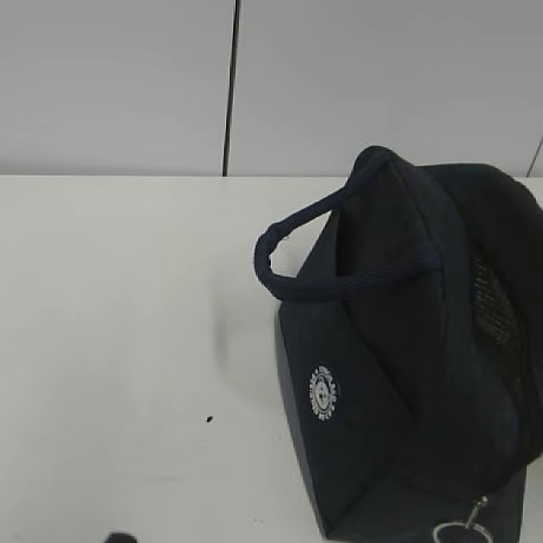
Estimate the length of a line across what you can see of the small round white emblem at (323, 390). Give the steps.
Actual span: about 3.5 cm
Edge pixels: (323, 366), (323, 421)
Span in the image = 421 - 366 = 55 px
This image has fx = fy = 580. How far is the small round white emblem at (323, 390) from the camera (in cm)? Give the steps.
Depth = focal length * actual span / span in the image = 580 * 3.5 / 55 = 36.9 cm
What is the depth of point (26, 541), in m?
0.358
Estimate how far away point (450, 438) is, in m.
0.304
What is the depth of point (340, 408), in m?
0.365
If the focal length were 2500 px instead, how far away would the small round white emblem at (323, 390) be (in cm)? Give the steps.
Depth = focal length * actual span / span in the image = 2500 * 3.5 / 55 = 159.1 cm
